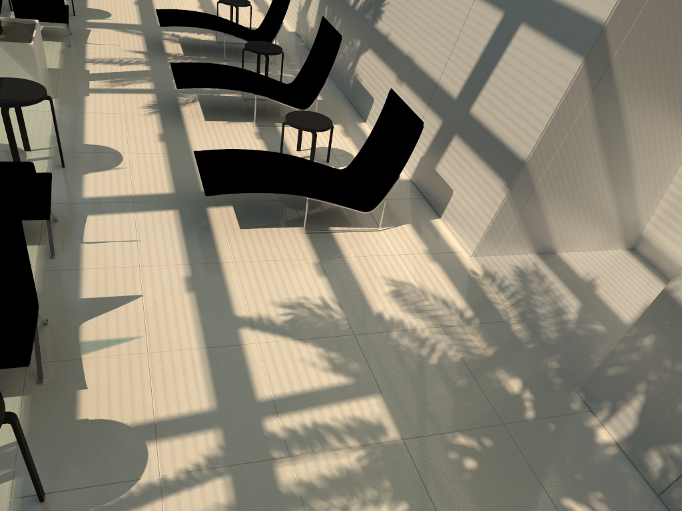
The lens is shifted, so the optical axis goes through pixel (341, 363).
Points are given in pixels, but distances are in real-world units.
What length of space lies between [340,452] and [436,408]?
0.88m

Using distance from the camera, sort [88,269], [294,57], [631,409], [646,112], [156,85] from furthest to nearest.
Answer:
[294,57] → [156,85] → [646,112] → [88,269] → [631,409]

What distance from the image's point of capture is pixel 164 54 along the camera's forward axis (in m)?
9.24

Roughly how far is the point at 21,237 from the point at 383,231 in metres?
3.49

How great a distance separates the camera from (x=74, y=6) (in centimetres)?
1038

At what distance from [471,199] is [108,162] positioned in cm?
398

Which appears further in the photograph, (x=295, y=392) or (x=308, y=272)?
(x=308, y=272)

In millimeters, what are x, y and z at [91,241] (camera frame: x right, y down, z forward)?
(-2268, -1113, 5279)

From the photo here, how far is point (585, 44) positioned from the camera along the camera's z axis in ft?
16.0

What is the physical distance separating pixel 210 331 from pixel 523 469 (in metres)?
2.58

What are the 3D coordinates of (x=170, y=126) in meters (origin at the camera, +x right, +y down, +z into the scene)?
(-2.15, -2.99, 7.31)

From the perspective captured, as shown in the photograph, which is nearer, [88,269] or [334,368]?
[334,368]

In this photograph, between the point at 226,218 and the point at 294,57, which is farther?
the point at 294,57

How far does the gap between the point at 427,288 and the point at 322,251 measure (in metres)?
1.10

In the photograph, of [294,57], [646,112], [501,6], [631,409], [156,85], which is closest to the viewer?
[631,409]

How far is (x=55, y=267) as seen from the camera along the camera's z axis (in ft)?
16.2

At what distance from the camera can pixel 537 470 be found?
13.3ft

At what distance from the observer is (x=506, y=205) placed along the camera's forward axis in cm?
570

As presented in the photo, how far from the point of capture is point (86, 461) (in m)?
3.59

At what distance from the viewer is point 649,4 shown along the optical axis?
4.70 metres

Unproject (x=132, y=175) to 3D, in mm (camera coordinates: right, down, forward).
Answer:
(-2248, -2021, 6253)

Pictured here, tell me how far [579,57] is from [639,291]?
2.40m

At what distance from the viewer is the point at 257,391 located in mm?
4222
